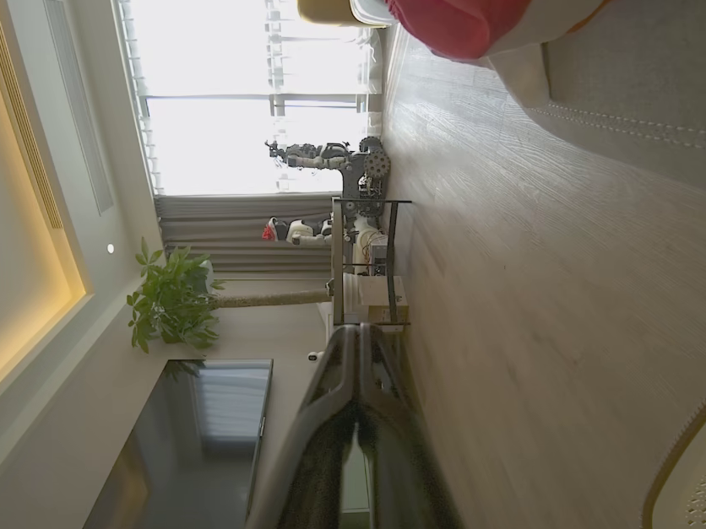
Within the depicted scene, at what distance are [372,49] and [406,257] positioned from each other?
203.1cm

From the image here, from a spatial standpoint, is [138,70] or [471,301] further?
[138,70]

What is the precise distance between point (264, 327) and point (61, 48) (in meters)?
2.894

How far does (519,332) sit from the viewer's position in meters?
1.112

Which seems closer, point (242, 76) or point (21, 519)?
point (21, 519)

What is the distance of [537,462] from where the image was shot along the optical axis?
1022 mm

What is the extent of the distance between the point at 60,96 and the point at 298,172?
6.833 feet

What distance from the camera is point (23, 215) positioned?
317.9cm

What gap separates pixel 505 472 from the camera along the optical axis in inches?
48.05

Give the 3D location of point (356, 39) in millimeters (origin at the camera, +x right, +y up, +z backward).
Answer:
(33, 1970, -3707)

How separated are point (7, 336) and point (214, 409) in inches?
62.59

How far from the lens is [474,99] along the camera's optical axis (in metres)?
1.438

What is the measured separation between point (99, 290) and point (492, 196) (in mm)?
3897

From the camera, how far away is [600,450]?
2.531 feet

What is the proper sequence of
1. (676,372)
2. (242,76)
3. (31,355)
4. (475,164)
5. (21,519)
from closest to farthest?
(676,372) < (475,164) < (21,519) < (31,355) < (242,76)

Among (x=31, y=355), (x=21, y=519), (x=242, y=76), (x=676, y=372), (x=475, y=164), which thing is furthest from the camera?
(x=242, y=76)

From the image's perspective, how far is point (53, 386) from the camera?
3116 millimetres

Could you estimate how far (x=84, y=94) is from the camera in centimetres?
377.0

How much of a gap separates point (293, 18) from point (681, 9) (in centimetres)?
410.3

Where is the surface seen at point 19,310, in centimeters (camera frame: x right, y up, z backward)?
(-247.3, -34.7, -309.0)

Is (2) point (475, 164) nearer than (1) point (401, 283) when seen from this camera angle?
Yes

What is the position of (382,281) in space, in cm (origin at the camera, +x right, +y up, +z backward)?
(19.3, -11.7, -281.2)

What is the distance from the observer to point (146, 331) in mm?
3890
